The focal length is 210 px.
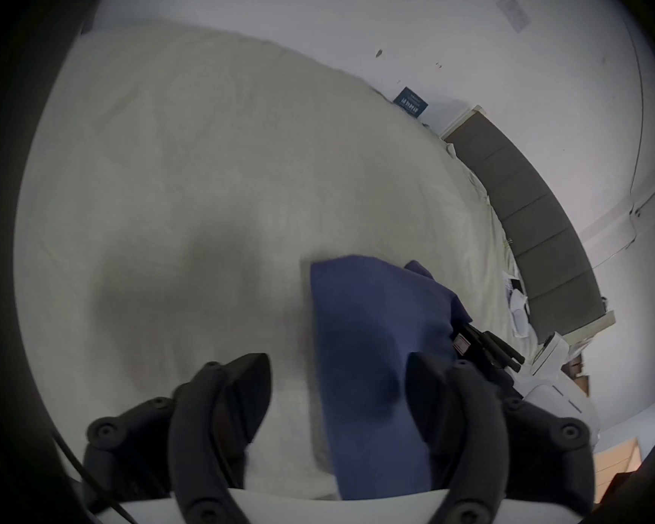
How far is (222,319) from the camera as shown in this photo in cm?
12.3

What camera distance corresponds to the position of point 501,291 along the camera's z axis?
1.402ft

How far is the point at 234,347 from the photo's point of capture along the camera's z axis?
0.12 m

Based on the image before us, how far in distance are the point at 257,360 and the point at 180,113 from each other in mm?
261

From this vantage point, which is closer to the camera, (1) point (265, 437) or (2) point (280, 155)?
(1) point (265, 437)

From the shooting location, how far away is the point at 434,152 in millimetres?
600

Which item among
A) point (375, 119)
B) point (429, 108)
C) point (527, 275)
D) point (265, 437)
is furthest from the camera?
point (429, 108)

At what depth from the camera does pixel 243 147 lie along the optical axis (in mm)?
193

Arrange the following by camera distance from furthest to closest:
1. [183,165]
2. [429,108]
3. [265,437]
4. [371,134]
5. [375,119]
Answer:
[429,108]
[375,119]
[371,134]
[183,165]
[265,437]

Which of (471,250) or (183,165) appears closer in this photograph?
(183,165)

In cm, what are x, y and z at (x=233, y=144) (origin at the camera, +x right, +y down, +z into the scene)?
(-10.0, -12.2, 18.8)

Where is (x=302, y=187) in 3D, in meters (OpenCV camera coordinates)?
(-0.026, -0.078, 0.214)

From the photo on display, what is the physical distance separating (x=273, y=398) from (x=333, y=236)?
5.95 inches

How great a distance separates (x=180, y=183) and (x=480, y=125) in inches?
49.28

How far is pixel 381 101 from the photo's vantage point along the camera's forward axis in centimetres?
63.5

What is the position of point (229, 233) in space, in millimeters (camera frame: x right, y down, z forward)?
(-75, -22, 152)

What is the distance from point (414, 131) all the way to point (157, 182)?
0.78 meters

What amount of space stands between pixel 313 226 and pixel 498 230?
0.74 meters

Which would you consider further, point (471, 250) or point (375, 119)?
point (375, 119)

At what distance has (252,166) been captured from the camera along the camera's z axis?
19.0 centimetres

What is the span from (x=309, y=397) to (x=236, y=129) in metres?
0.27

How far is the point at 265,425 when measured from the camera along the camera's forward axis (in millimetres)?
106

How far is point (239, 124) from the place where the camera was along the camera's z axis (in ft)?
0.67
